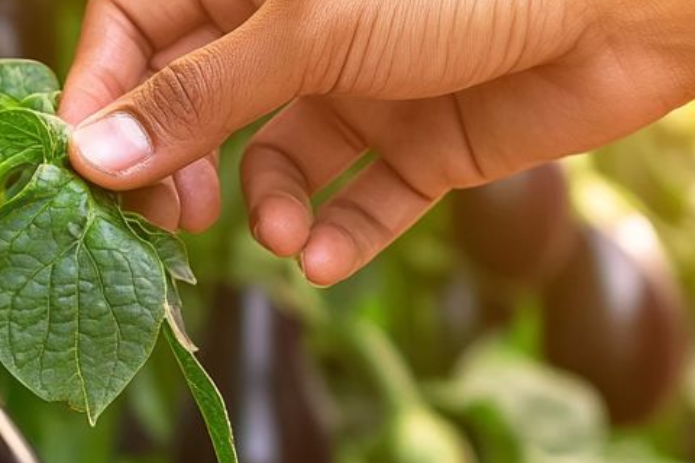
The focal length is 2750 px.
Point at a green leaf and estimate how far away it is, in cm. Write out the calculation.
Location: (70, 291)
Endpoints: (36, 168), (102, 413)
Apparent size = sqrt((102 - 36)^2 + (413 - 168)^2) = 254 px
True size ≈ 8.2 cm
Distance = focal length * true size / apparent size = 2750 * 8.2 / 254 = 88.8 cm
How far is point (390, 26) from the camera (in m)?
1.035
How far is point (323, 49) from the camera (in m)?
1.021
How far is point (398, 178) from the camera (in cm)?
120.3
